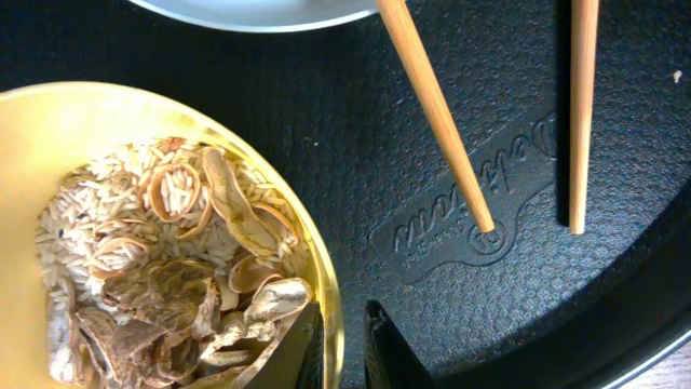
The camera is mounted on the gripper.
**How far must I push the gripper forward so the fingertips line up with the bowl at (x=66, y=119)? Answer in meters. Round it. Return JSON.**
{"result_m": 0.03}

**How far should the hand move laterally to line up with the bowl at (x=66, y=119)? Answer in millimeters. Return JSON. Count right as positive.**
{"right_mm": -84}

